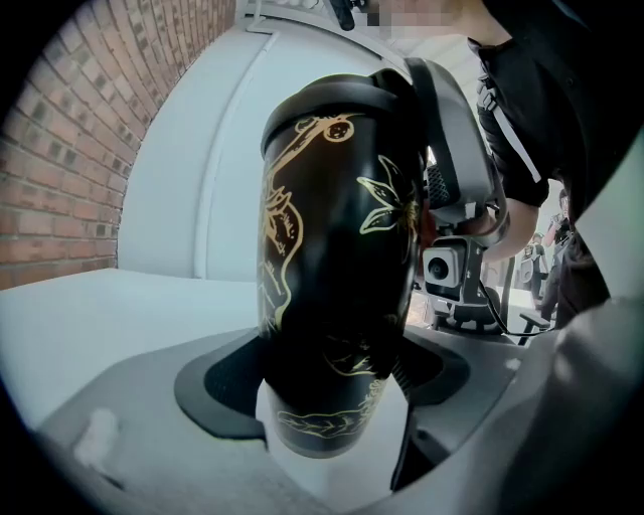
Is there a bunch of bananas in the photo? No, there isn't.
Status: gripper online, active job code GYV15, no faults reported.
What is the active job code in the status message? GYV15
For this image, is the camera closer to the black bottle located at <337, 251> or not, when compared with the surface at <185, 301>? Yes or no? Yes
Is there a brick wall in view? Yes, a brick wall is visible on the left.
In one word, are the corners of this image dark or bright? Dark
